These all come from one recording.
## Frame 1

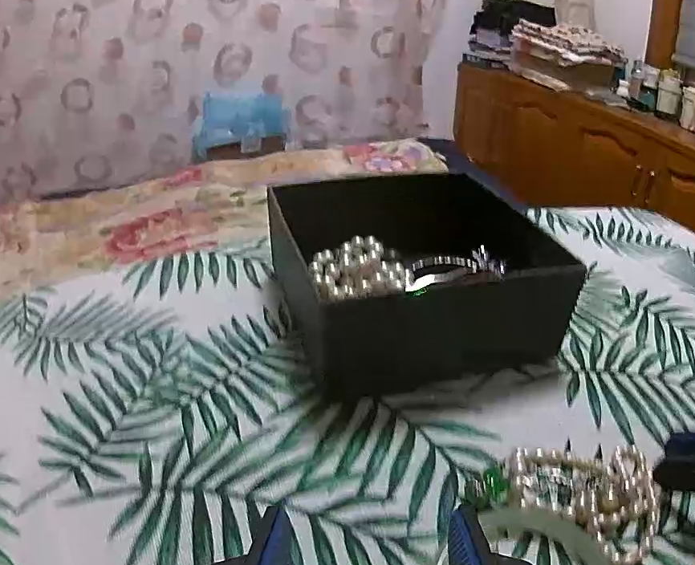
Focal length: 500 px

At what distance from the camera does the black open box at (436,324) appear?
8.0 inches

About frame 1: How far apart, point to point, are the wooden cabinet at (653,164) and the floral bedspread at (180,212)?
51.6 inches

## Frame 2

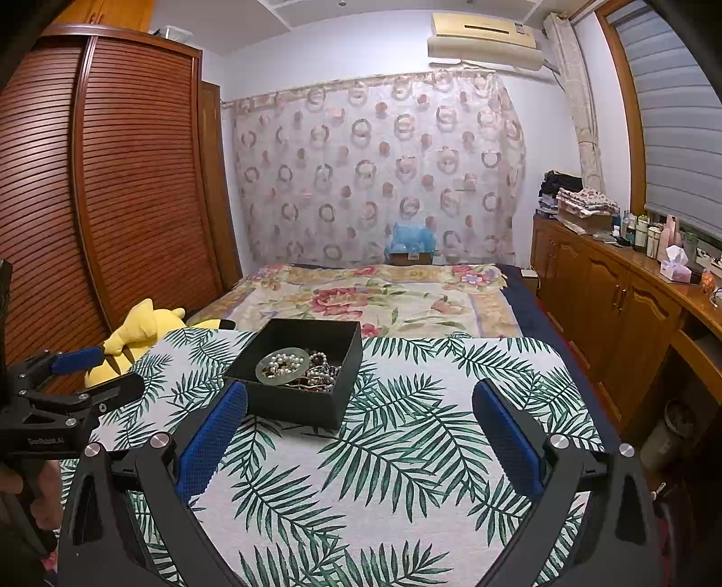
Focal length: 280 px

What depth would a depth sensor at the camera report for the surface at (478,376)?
12.3 inches

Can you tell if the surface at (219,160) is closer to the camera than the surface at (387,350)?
no

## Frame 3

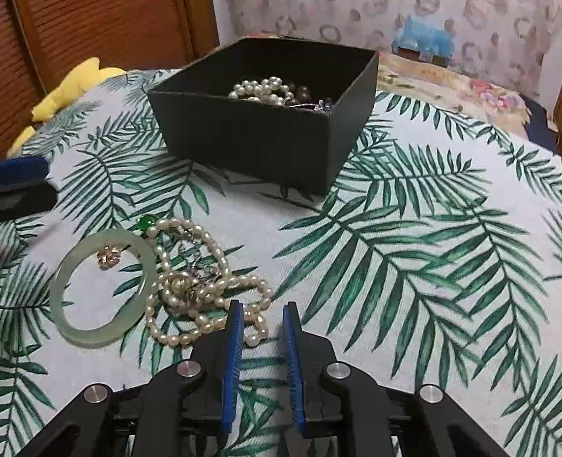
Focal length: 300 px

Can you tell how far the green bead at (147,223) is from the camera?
6.8 inches

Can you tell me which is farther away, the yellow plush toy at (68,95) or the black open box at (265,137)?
the yellow plush toy

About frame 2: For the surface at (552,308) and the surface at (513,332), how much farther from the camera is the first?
28.1 inches

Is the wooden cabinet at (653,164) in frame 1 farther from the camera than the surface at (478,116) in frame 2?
no

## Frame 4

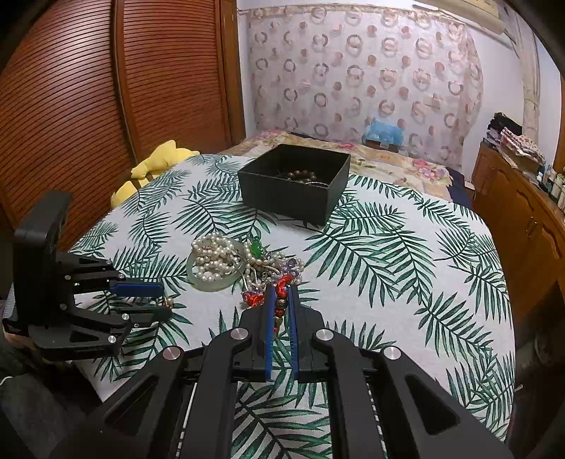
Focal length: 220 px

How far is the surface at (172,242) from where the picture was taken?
10.7 inches

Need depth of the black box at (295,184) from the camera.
9.9 inches

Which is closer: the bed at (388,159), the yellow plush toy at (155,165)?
the yellow plush toy

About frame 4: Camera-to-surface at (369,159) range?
46.3 inches

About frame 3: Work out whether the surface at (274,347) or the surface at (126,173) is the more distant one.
the surface at (126,173)

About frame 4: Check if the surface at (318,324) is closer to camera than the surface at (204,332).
yes

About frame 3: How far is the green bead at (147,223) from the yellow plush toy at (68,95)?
24.7 inches

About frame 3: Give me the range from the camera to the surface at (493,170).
7.6 inches

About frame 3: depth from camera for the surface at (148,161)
8.7 inches

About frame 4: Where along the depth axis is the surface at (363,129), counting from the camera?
70.7 inches

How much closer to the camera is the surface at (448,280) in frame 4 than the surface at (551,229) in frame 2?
52.7 inches

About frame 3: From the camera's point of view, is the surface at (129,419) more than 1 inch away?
yes

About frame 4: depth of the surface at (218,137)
50.7 inches

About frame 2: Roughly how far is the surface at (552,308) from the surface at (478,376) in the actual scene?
68.2 inches

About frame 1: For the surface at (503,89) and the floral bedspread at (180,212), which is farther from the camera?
the surface at (503,89)

